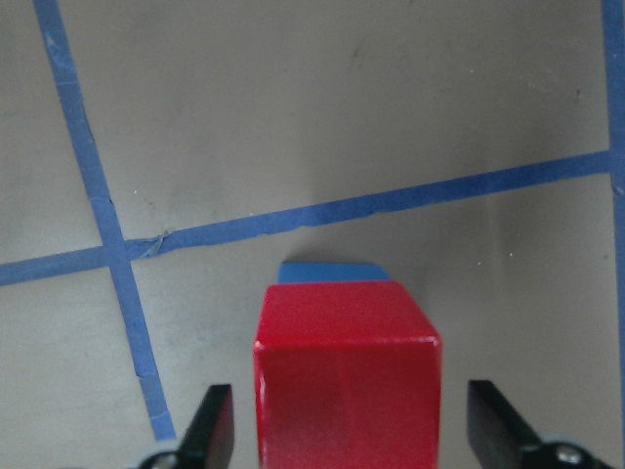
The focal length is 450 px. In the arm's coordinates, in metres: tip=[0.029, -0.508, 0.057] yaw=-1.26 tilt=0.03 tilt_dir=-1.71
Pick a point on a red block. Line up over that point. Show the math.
Red block: pixel (348, 352)
Going straight down, the gripper lands at: (347, 398)
Error right in the picture ≈ -0.004 m
Error up in the picture ≈ 0.032 m
Picture right, in the arm's axes = (cos(yaw), sin(yaw)) = (cos(-1.26), sin(-1.26)) = (0.306, -0.952)
Picture up, in the arm's axes = (-sin(yaw), cos(yaw)) = (0.952, 0.306)
Move = error right × picture right + error up × picture up = -0.004 × (0.306, -0.952) + 0.032 × (0.952, 0.306) = (0.029, 0.014) m
Target = tip + move = (0.029, -0.508) + (0.029, 0.014) = (0.058, -0.494) m
Distance to move = √(0.029² + 0.014²) = 0.032 m
Already lined up (within 0.02 m)? 0.032 ≥ 0.02, so no
